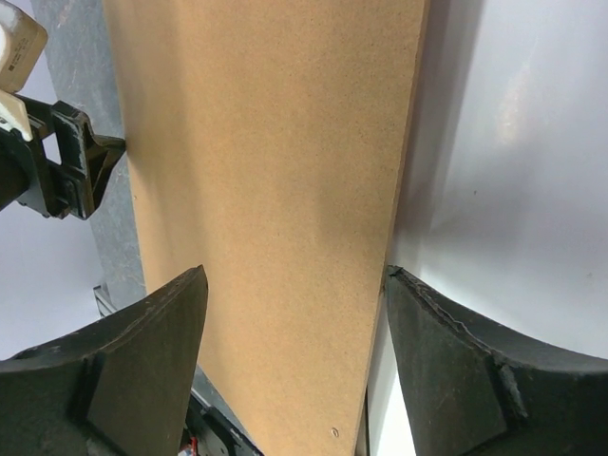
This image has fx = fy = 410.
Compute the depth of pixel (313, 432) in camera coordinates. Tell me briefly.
From the lens, pixel (313, 432) is about 9.3 inches away.
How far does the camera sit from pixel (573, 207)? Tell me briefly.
The camera is separated from pixel (573, 207) by 4.7 inches.
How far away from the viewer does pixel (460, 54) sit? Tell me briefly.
From the viewpoint of this photo, pixel (460, 54) is 5.1 inches away.
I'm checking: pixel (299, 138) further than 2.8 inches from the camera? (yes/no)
yes
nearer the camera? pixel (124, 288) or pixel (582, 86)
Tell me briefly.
Of pixel (582, 86) and pixel (124, 288), the one nearer the lens is pixel (582, 86).
